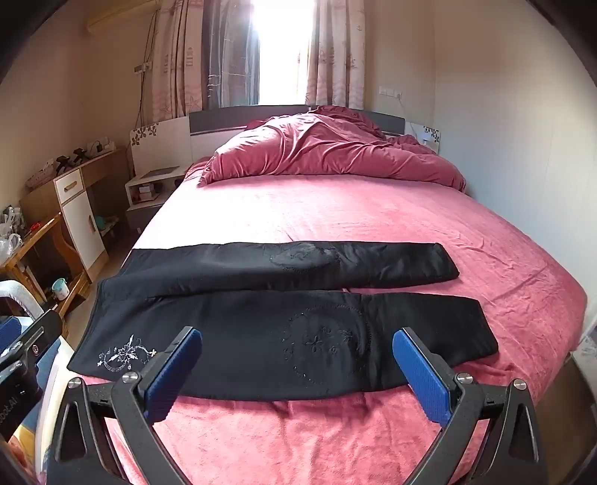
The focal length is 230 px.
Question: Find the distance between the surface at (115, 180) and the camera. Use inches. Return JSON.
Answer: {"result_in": 57.2}

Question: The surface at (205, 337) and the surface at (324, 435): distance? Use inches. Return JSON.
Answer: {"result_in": 9.0}

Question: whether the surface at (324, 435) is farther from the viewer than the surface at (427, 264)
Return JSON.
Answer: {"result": false}

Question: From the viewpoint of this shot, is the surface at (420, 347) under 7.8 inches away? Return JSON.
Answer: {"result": true}

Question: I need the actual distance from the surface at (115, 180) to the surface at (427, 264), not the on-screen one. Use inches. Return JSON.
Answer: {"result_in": 88.8}

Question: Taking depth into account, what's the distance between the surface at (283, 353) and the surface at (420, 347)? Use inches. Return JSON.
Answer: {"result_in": 10.1}

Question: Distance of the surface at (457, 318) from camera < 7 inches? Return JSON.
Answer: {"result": false}

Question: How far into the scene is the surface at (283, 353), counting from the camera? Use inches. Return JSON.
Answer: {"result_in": 12.4}

